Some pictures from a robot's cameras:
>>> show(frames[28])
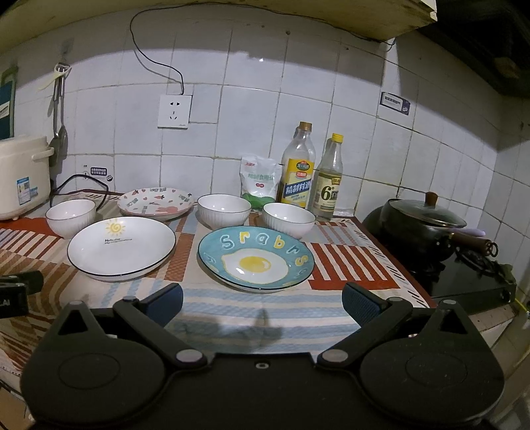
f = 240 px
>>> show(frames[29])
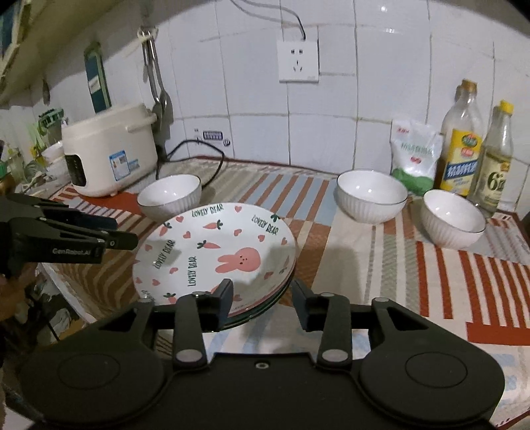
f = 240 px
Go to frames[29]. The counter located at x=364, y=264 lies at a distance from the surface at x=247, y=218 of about 0.173m.
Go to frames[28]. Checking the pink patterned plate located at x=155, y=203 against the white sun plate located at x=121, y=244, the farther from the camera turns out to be the pink patterned plate.
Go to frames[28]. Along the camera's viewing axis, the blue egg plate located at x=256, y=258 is 0.450m out.
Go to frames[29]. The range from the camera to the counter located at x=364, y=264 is 0.273m.
